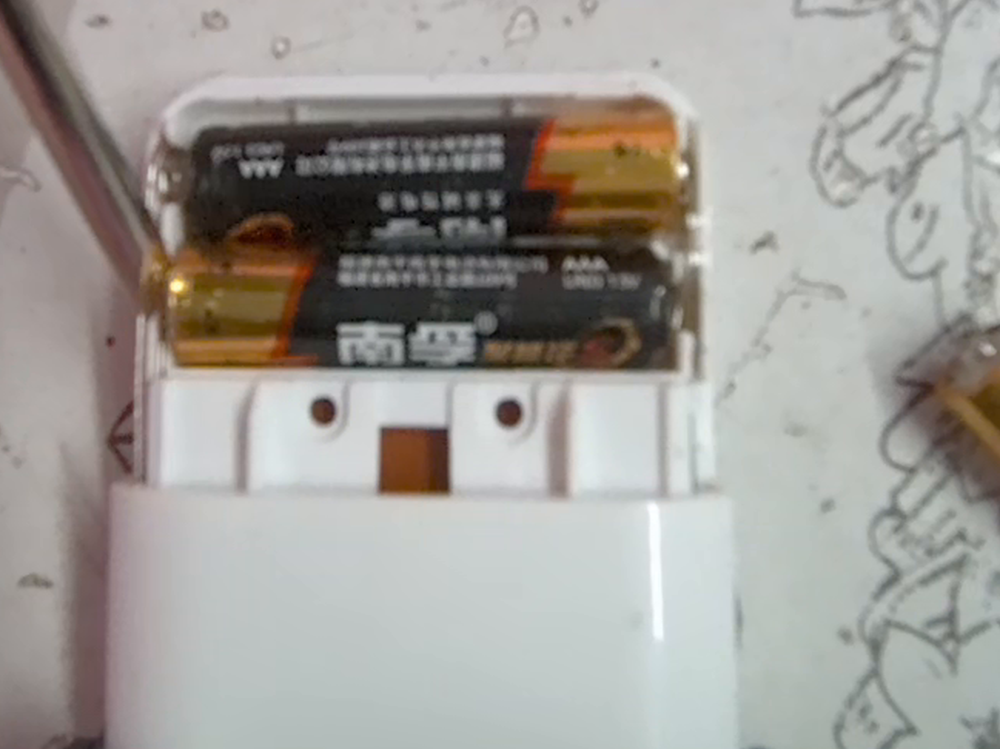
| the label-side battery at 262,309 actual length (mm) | 45 |
